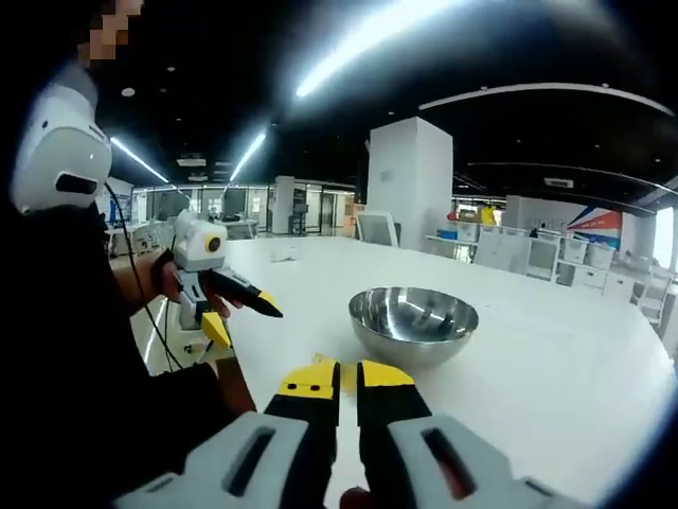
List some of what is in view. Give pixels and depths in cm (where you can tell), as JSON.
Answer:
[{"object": "round white table", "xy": [551, 361]}, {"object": "stainless steel bowl", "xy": [413, 321], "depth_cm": 35.5}, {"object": "white pillar", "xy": [411, 180], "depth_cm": 300.2}]

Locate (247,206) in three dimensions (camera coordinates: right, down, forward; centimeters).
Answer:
(-312.8, -151.4, 620.6)

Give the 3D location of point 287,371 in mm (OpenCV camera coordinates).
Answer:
(-89, 166, 281)

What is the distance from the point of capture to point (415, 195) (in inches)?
116.83

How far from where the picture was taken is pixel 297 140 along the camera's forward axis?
4.342 meters

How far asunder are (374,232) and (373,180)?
7.149 feet

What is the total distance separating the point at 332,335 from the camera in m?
0.395

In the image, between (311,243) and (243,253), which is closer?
(243,253)

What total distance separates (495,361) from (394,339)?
22.3 cm

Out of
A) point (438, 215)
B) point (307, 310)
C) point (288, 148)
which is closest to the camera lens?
point (307, 310)

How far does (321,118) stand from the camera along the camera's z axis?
3357 millimetres

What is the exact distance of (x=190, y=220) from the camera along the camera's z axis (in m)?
0.251

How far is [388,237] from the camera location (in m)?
1.628

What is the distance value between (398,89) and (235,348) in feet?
10.828

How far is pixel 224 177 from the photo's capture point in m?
5.940

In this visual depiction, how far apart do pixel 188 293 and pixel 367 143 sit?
4.351 meters

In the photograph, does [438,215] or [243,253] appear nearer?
[243,253]

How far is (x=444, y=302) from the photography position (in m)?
0.353
